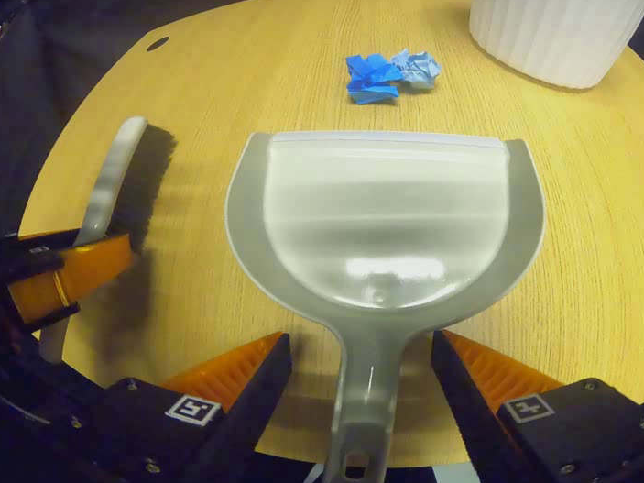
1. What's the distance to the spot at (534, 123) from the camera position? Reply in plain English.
I'd say 21.4 centimetres.
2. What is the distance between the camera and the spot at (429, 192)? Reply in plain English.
19.3 centimetres.
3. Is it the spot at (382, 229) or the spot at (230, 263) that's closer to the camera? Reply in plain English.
The spot at (382, 229) is closest.
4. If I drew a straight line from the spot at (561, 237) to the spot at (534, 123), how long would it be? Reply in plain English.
About 13.1 centimetres.
